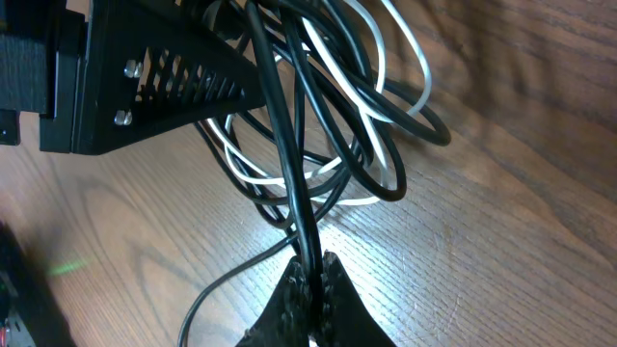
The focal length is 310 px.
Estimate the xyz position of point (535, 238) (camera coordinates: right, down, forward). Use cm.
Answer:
(11.4, 3.3, 15.4)

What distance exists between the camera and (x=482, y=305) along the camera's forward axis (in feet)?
0.542

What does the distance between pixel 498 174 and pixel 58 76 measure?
0.190 meters

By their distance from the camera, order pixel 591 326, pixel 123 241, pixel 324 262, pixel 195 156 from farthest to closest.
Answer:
pixel 123 241, pixel 195 156, pixel 591 326, pixel 324 262

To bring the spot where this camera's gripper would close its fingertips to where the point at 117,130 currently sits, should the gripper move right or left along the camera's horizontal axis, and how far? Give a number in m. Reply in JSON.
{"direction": "left", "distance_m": 0.069}

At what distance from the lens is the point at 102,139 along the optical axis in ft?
0.368

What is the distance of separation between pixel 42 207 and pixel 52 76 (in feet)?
1.270

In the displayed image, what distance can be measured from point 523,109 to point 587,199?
51 millimetres

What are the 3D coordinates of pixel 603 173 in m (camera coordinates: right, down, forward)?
(0.136, 0.001, 0.142)

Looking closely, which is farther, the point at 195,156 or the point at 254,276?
the point at 195,156

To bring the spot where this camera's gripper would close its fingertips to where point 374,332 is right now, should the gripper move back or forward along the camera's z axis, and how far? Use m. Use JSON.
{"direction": "back", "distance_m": 0.037}

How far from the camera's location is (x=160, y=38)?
0.099 metres

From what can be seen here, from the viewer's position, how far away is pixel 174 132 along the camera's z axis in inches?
10.66

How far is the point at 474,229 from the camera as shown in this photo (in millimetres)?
166

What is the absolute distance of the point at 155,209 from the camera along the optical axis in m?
0.285

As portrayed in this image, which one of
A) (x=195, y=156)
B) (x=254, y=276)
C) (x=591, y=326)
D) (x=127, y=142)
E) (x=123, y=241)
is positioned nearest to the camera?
(x=127, y=142)

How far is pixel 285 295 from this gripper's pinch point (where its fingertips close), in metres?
0.026

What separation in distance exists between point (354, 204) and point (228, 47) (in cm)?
11.8

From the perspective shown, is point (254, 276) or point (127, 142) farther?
point (254, 276)

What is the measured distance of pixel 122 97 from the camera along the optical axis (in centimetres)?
10.6

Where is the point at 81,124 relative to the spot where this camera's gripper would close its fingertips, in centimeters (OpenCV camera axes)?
(-7.5, -5.1, 0.9)

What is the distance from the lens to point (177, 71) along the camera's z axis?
0.393ft

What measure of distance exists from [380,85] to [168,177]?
0.200m

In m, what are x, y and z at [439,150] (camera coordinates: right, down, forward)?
(0.074, -0.012, 0.173)

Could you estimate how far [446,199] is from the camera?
0.172 m

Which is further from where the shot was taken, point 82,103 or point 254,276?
point 254,276

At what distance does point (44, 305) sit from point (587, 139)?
548 mm
